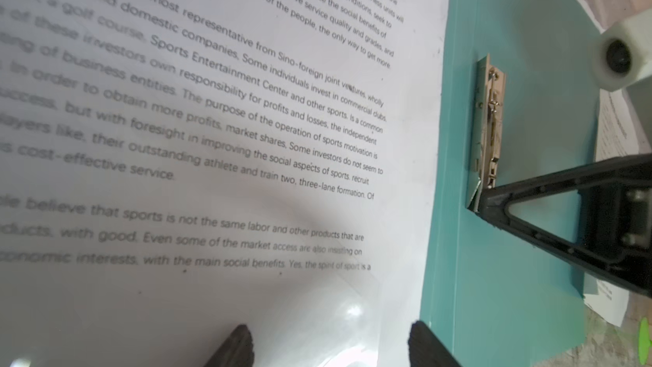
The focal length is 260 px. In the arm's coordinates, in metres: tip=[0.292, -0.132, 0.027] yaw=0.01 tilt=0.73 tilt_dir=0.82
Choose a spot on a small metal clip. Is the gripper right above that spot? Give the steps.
Small metal clip: at (491, 78)
Spot straight below the gripper: (305, 318)
Error right in the image ≈ 0.136 m
Error up in the image ≈ 0.122 m
Image right, in the arm's axes = (cos(yaw), sin(yaw)) = (cos(0.01), sin(0.01)) = (1.000, 0.010)
Image up, in the arm's axes = (-sin(yaw), cos(yaw)) = (-0.010, 1.000)
Move = error right × image right + error up × image up = 0.136 × (1.000, 0.010) + 0.122 × (-0.010, 1.000) = (0.135, 0.123) m
Target = tip + move = (0.292, -0.132) + (0.135, 0.123) = (0.427, -0.009) m
Length of the move = √(0.135² + 0.123²) = 0.183 m
Lined up (within 0.02 m)? 0.183 ≥ 0.02, so no
